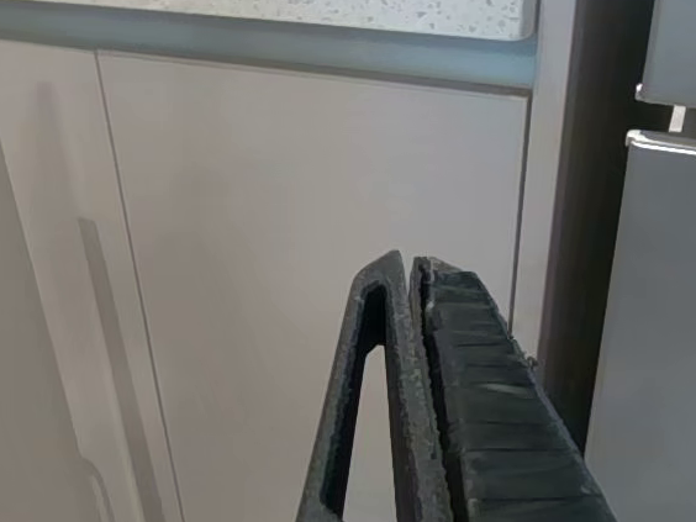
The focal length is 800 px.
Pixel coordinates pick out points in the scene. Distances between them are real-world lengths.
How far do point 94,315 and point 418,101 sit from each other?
38.6 centimetres

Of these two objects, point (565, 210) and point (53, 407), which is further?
point (53, 407)

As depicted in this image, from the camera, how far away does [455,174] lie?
1.597 ft

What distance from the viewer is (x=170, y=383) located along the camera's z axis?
2.299 feet

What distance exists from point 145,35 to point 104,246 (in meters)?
0.193

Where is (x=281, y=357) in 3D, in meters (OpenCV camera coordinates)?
(-0.054, 0.077, 0.622)

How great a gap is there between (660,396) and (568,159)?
0.457 feet

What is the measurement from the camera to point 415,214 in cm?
51.3

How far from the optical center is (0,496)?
62.5 cm

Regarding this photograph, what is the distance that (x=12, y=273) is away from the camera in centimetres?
59.8

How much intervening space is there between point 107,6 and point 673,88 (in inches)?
15.50

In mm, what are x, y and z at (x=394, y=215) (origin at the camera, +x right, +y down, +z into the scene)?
(29, -29, 521)

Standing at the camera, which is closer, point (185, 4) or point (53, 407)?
point (185, 4)

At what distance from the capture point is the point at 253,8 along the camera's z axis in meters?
0.467

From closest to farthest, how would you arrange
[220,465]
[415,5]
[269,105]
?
[415,5] → [269,105] → [220,465]

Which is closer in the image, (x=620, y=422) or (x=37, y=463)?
(x=620, y=422)

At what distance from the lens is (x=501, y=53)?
44.3 centimetres

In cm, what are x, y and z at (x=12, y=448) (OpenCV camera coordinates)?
(-27.1, 15.1, 62.7)

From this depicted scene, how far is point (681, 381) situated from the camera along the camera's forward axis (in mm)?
360

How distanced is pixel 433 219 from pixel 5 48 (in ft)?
1.191

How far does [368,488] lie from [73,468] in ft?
0.870

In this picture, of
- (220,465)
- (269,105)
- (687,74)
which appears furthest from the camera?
(220,465)

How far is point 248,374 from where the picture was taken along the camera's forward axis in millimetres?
649
